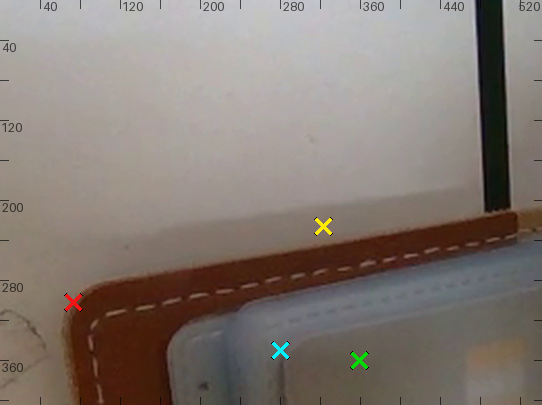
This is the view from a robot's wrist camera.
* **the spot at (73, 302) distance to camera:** 8.9 centimetres
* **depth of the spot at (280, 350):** 8.6 centimetres
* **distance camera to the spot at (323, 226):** 9.8 centimetres
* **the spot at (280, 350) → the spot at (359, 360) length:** 0.9 centimetres
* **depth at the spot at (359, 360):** 8.8 centimetres
